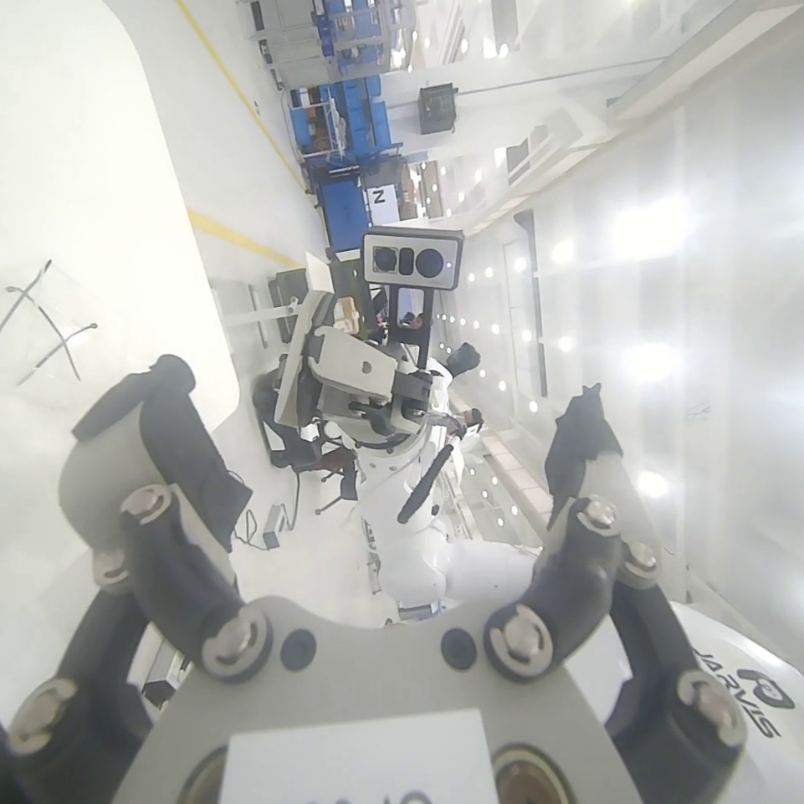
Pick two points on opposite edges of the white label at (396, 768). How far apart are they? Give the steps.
Physical span ≈ 3.2 cm
Opposite edges: (226, 768), (490, 768)
Span in pixels = 490 - 226 = 264 px
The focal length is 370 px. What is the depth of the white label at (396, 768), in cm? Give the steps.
Depth = focal length · physical span / span in pixels = 370 · 3.2 / 264 = 4.5 cm
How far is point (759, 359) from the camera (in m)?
3.42
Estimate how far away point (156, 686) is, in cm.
118.2
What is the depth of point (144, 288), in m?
0.48
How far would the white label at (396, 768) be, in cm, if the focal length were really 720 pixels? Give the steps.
Depth = focal length · physical span / span in pixels = 720 · 3.2 / 264 = 8.7 cm
